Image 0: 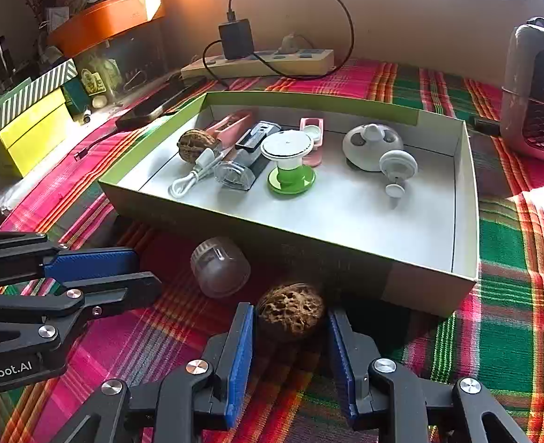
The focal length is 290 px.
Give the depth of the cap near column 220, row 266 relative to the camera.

about 13.0 centimeters

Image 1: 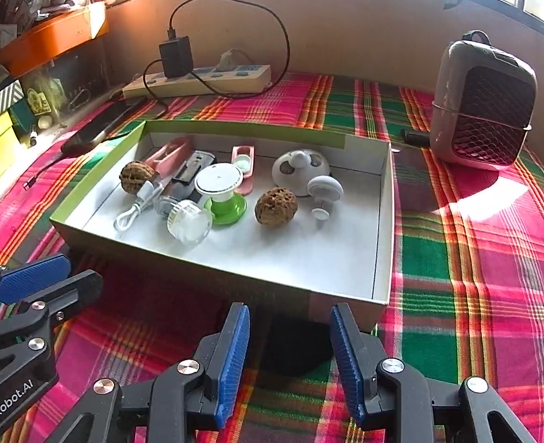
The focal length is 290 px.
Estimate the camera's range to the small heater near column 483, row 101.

about 19.4 centimeters

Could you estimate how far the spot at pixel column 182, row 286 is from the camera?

about 16.8 centimeters

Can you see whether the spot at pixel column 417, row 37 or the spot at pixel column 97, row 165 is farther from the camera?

the spot at pixel column 417, row 37

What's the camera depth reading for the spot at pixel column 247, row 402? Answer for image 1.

about 12.3 centimeters

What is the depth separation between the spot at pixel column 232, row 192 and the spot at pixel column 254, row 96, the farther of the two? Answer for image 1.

about 18.0 centimeters

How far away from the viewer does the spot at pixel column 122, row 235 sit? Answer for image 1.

about 20.4 centimeters

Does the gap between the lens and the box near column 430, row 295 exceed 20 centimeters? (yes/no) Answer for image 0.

no

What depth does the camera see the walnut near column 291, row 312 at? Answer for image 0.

about 10.7 centimeters

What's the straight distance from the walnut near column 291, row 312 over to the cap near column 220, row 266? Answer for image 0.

about 4.2 centimeters

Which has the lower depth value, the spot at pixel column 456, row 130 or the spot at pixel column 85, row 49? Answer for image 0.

the spot at pixel column 456, row 130

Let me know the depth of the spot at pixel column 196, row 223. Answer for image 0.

about 15.5 centimeters

